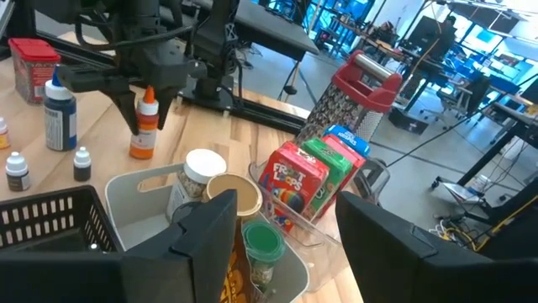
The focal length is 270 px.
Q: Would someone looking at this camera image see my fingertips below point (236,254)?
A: no
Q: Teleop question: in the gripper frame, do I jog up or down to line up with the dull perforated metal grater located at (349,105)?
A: down
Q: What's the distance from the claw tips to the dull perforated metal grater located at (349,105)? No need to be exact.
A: around 43 cm
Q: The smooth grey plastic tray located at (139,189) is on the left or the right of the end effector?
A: left
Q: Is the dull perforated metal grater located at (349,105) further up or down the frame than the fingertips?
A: up
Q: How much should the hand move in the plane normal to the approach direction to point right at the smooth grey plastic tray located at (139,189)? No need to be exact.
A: 15 cm to the left, 9 cm down
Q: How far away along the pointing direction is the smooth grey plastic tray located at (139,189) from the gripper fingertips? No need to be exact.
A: around 18 cm
